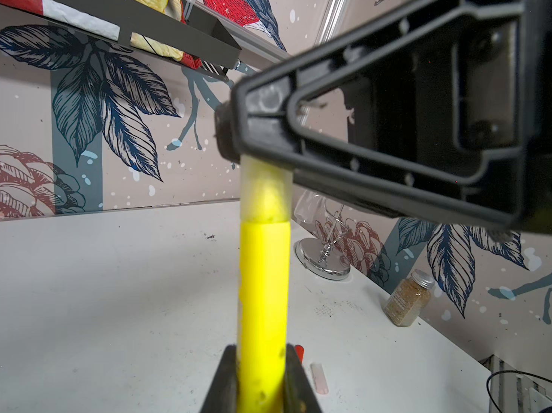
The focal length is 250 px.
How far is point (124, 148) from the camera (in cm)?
57.0
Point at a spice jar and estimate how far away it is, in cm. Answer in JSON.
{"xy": [410, 297], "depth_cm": 52.5}
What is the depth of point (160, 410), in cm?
28.3
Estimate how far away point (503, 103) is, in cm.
6.4
